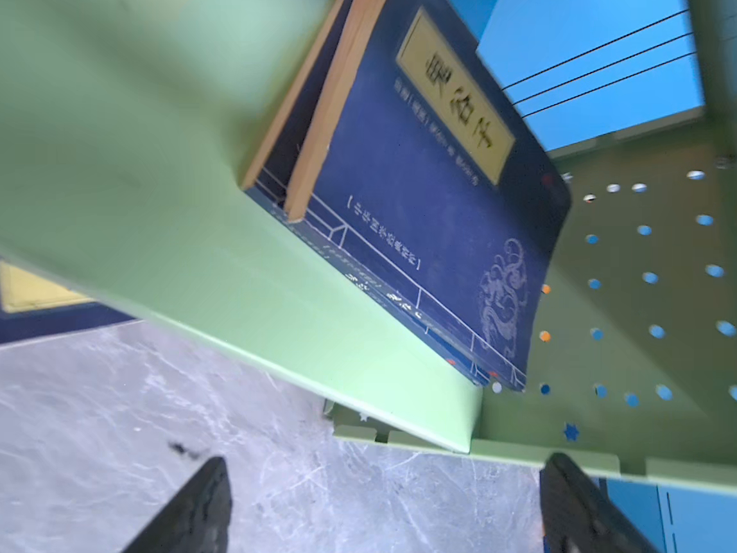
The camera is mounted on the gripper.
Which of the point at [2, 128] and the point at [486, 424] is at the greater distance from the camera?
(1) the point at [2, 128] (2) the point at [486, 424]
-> (2)
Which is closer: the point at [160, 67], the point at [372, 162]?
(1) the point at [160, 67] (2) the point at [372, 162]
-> (1)
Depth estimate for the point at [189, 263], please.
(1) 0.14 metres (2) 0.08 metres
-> (1)
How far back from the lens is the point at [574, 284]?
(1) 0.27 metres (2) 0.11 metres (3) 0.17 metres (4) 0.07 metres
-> (1)
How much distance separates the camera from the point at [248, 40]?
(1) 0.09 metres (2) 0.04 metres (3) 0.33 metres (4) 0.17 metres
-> (4)
